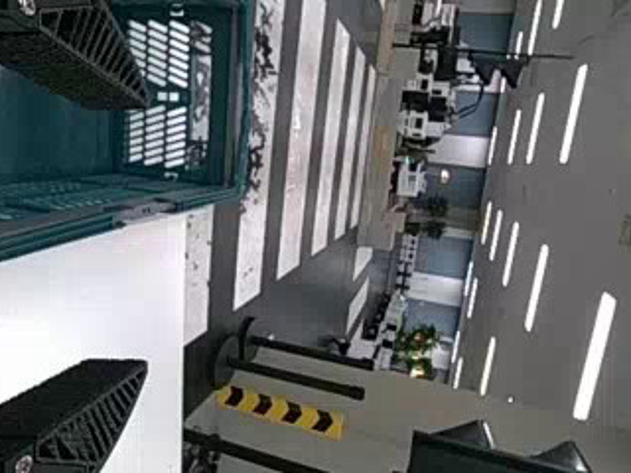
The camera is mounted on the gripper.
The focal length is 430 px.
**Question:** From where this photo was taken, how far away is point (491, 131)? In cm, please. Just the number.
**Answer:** 1308.0

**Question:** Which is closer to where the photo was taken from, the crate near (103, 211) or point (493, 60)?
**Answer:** crate near (103, 211)

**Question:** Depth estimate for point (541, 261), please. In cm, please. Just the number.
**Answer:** 603.3

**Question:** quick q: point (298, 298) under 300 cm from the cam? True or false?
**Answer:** false

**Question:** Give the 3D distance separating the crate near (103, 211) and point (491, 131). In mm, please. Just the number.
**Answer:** 14303

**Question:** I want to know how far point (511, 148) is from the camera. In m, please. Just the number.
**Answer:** 10.000

